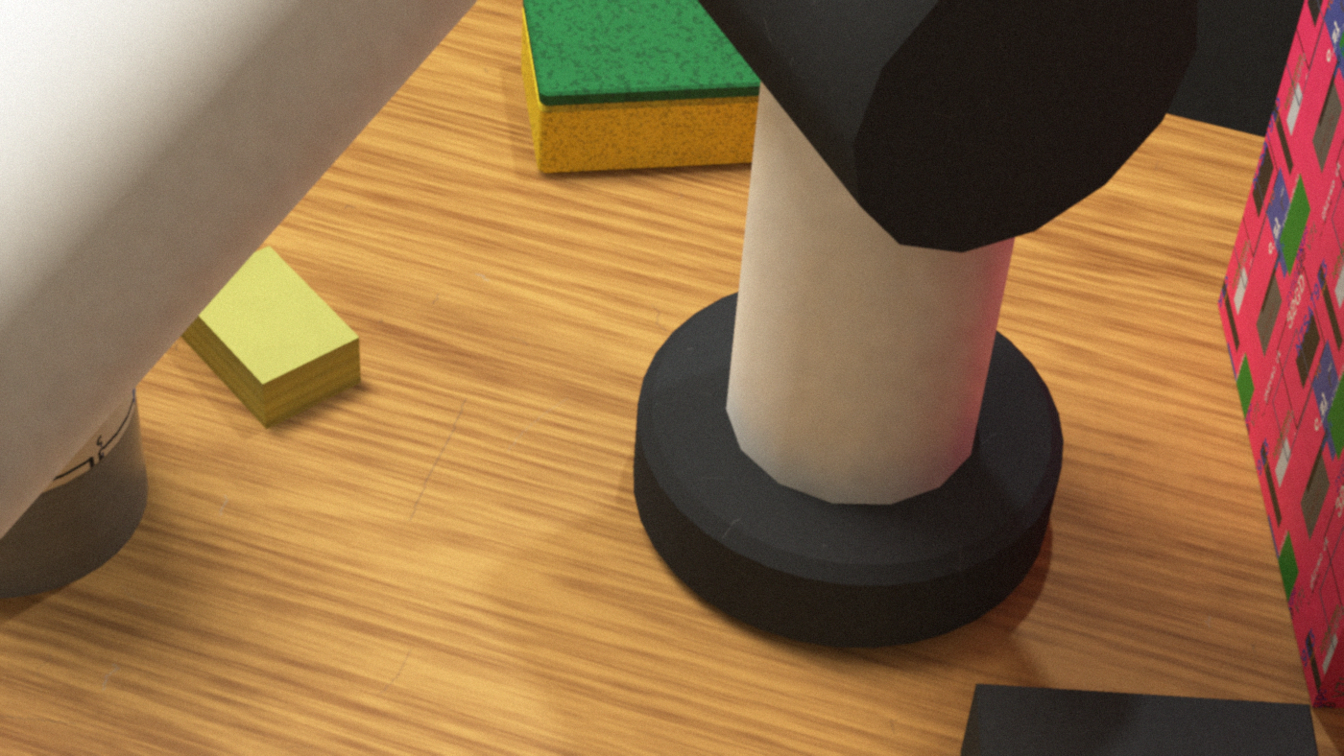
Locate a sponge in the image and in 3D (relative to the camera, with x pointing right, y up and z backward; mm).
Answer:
(634, 86), at (-12, 95, -836)

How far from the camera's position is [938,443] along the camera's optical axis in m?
0.705

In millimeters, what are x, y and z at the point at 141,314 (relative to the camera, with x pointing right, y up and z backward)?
(-81, 10, -392)

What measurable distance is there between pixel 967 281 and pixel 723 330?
11.6 cm

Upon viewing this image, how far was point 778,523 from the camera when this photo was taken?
0.707m

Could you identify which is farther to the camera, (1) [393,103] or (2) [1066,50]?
(1) [393,103]

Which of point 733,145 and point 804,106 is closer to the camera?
point 804,106

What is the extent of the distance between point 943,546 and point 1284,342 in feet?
0.424

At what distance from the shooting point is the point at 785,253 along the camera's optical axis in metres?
0.664

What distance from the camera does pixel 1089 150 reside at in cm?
62.2

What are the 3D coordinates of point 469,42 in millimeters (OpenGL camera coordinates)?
(-71, 118, -904)

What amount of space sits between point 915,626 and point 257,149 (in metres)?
0.361

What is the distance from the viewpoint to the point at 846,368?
677 mm

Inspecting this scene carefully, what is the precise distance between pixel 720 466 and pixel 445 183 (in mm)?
181

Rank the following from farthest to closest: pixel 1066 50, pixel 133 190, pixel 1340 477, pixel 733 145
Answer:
pixel 733 145 > pixel 1340 477 > pixel 1066 50 > pixel 133 190

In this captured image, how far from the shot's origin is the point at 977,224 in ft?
2.039

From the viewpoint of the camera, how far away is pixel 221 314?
77.4cm

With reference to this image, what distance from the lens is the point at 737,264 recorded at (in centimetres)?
83.1
